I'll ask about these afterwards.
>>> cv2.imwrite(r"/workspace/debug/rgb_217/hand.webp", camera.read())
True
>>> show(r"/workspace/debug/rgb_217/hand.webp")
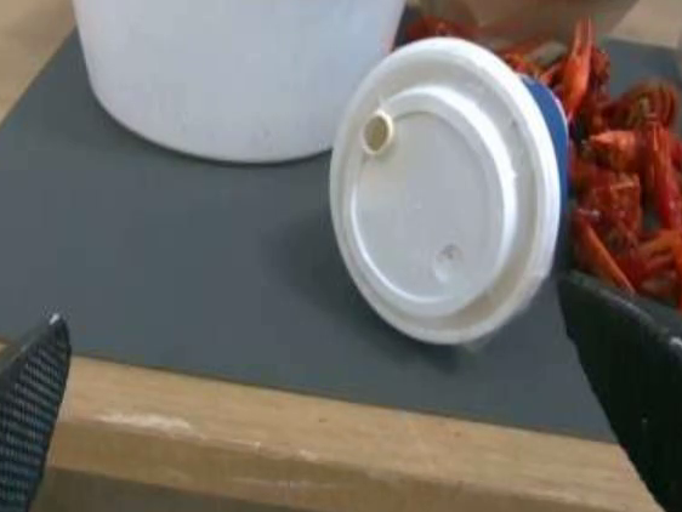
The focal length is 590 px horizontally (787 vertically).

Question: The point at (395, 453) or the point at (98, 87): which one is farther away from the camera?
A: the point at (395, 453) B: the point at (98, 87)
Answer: B: the point at (98, 87)

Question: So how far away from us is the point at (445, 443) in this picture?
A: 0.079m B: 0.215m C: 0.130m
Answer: B: 0.215m

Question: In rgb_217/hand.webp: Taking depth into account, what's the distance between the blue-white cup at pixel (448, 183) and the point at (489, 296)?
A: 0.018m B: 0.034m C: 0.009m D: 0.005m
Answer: B: 0.034m

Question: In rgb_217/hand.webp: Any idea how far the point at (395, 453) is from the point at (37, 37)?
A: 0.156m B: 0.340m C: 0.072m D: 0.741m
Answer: B: 0.340m

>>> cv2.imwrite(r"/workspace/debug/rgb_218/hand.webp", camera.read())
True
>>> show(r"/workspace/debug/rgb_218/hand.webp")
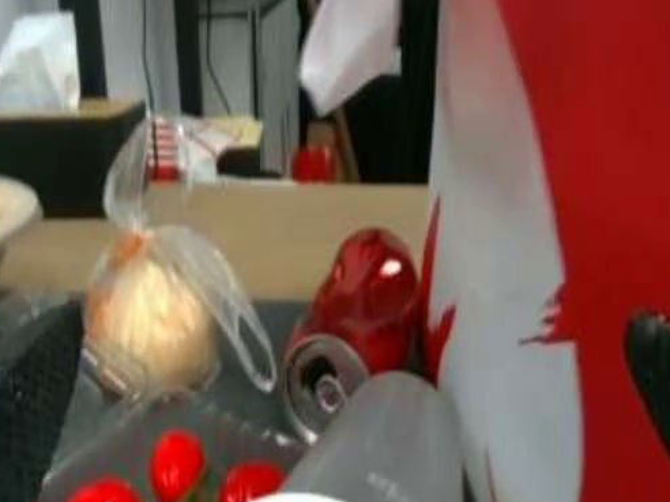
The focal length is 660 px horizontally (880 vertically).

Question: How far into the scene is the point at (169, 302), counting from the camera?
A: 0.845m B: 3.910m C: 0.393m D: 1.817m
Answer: C: 0.393m

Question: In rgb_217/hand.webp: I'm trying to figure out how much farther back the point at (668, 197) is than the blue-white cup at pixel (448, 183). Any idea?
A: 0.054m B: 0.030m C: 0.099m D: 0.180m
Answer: C: 0.099m

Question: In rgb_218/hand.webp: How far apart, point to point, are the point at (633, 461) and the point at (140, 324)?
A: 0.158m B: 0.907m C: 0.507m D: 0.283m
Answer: D: 0.283m

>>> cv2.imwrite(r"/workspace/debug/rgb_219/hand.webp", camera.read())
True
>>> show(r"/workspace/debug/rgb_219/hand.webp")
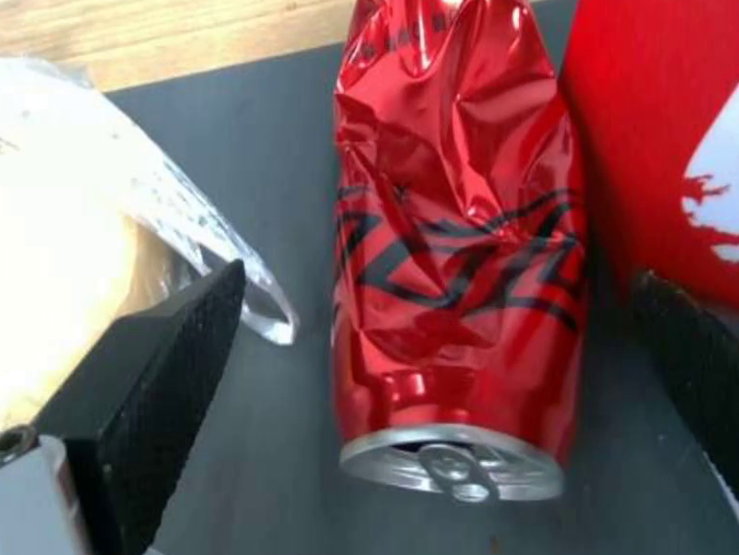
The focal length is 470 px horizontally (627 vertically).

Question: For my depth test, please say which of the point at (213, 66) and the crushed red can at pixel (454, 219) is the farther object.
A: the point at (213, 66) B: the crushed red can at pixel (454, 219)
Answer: A: the point at (213, 66)

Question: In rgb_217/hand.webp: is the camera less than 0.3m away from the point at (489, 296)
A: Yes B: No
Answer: A: Yes

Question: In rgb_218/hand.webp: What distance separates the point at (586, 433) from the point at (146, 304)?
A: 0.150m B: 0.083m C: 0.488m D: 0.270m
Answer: D: 0.270m

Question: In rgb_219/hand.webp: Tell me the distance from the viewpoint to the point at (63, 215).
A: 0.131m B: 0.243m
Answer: A: 0.131m

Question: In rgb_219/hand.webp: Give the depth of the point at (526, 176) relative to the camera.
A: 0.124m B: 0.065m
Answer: A: 0.124m

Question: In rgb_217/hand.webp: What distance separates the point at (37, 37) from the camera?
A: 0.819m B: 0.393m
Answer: B: 0.393m

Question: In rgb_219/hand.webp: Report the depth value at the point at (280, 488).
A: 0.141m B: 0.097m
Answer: A: 0.141m

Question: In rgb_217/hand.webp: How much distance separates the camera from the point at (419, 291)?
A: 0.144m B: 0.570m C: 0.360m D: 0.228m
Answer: D: 0.228m

